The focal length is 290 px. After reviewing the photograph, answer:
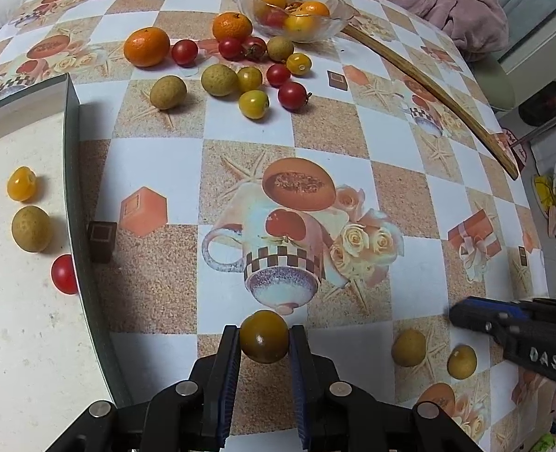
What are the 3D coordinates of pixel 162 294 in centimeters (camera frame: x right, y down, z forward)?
(-6.4, 3.7, 14.8)

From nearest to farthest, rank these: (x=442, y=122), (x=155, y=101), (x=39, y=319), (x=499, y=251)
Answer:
(x=39, y=319), (x=155, y=101), (x=499, y=251), (x=442, y=122)

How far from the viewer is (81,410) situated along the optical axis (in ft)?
0.34

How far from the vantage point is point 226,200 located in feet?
0.58

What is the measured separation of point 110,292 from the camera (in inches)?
5.47

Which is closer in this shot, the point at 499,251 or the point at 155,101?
the point at 155,101

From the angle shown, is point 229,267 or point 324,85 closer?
point 229,267

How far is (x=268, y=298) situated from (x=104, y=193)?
0.12 meters

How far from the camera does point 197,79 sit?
0.21 m

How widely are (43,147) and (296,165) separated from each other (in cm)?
18.7

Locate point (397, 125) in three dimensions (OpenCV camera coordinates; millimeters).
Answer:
(118, -103, 256)

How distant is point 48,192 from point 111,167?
4.7 centimetres

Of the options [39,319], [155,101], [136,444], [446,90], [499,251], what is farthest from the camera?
[446,90]

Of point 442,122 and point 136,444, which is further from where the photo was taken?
point 442,122

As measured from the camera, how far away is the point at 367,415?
0.200 ft

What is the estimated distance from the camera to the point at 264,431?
13.5 centimetres

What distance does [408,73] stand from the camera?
0.30 meters

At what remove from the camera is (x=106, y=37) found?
202 millimetres

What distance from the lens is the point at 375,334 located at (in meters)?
0.18

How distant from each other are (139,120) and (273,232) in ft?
0.42

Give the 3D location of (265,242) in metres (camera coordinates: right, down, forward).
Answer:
(-0.008, 0.010, 0.175)

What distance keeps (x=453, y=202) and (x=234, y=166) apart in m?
0.21

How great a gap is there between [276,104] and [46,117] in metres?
0.19
